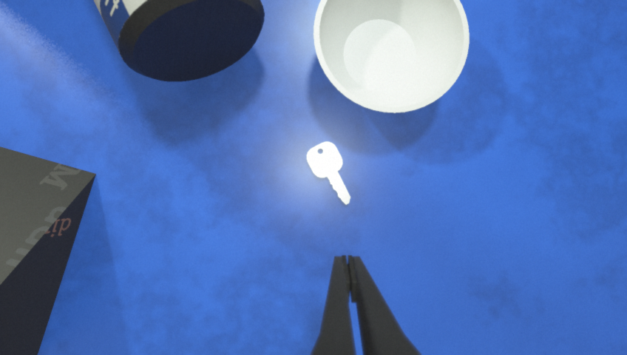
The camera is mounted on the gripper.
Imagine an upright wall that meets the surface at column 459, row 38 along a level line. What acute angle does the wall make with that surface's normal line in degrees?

71°

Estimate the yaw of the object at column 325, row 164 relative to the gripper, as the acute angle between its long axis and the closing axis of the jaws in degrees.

63°

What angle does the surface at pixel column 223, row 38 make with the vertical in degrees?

0°

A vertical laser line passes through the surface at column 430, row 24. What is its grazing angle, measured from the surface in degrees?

37°

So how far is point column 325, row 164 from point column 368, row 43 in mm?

81 millimeters

